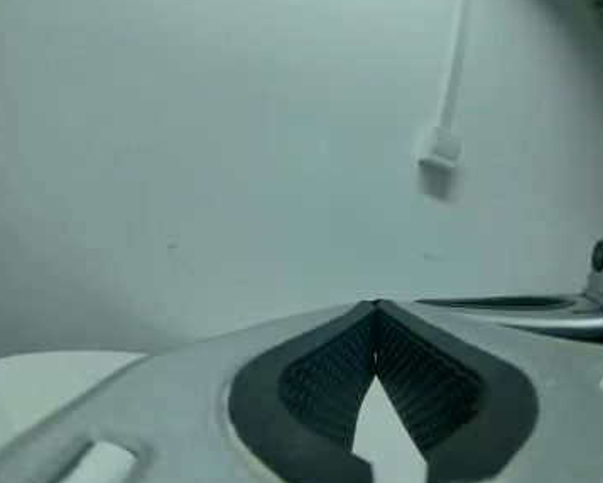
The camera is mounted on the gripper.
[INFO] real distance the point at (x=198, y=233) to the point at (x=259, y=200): 14.4 cm
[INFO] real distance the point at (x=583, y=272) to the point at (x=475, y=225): 74.8 cm
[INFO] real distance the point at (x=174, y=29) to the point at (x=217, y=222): 43.0 cm
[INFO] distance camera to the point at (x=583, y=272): 68.6 cm
